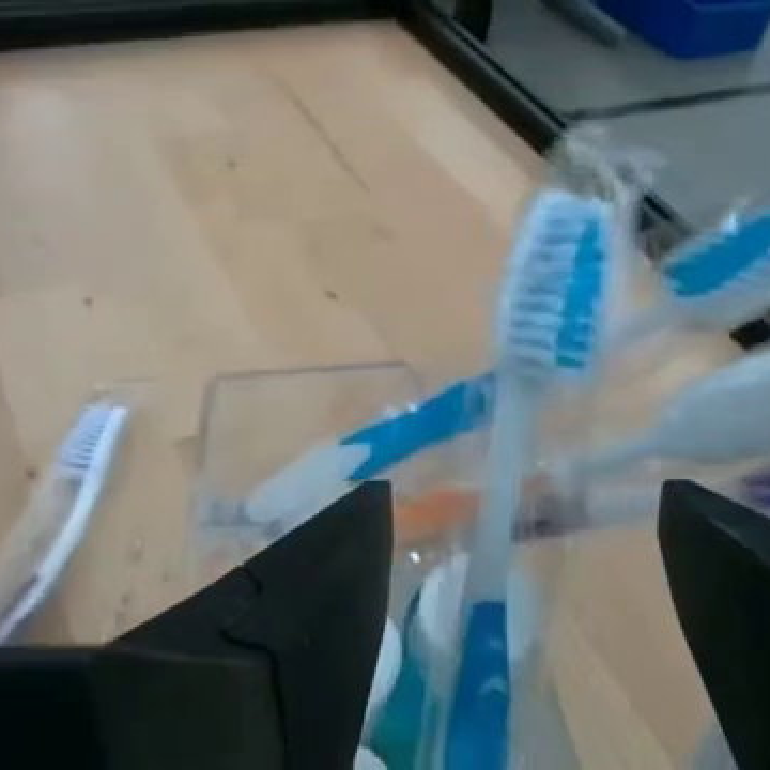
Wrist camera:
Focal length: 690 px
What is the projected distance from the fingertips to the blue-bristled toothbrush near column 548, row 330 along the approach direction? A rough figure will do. It's 0.03 meters.
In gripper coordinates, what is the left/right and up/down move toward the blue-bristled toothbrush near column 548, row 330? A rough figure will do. It's 0.01 meters to the right and 0.02 meters up.
